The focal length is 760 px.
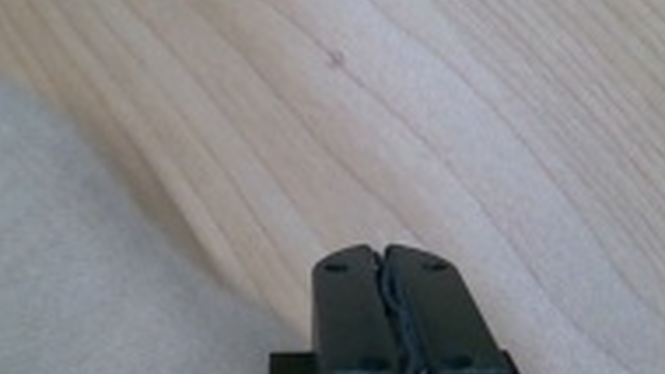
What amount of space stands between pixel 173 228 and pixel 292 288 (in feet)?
0.085

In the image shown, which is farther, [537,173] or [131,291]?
[537,173]

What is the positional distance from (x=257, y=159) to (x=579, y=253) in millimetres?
63

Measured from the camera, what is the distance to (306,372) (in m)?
0.084

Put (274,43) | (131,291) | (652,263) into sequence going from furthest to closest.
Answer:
(274,43) → (652,263) → (131,291)

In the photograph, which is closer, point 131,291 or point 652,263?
point 131,291

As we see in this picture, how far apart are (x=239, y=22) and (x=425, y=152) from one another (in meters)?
0.049

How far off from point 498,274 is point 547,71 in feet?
0.149

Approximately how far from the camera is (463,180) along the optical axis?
14.8 cm

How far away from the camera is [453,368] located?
7.4cm

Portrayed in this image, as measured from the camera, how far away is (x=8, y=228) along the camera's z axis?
114 mm

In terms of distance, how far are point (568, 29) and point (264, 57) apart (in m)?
0.063

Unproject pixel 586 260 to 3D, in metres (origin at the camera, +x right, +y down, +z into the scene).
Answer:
(0.046, 0.014, 0.140)

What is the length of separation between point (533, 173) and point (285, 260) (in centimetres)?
5.1

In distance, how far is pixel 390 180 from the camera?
14.8 cm

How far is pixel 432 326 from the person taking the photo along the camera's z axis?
0.080 meters

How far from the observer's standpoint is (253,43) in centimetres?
16.2

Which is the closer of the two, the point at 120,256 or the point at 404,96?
the point at 120,256

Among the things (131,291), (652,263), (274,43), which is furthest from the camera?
(274,43)

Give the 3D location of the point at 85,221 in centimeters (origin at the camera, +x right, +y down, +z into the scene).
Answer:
(-3.9, 0.6, 12.0)

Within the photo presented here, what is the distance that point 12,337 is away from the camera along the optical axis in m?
0.109

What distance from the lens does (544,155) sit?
150 millimetres

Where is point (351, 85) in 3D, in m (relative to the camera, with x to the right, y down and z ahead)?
(0.004, -0.020, 0.157)
